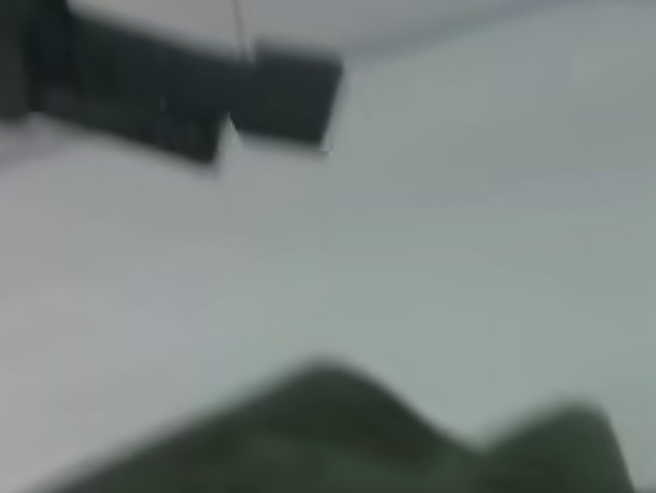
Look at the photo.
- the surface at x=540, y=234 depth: 26.0 inches
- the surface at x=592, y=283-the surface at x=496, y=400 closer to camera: The surface at x=496, y=400
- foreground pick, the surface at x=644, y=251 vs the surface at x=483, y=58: The surface at x=644, y=251
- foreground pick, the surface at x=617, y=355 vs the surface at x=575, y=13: The surface at x=617, y=355
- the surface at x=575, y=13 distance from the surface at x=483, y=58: 6.1 inches
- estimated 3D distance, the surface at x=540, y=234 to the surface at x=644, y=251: 2.3 inches
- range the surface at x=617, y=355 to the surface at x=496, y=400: 2.1 inches
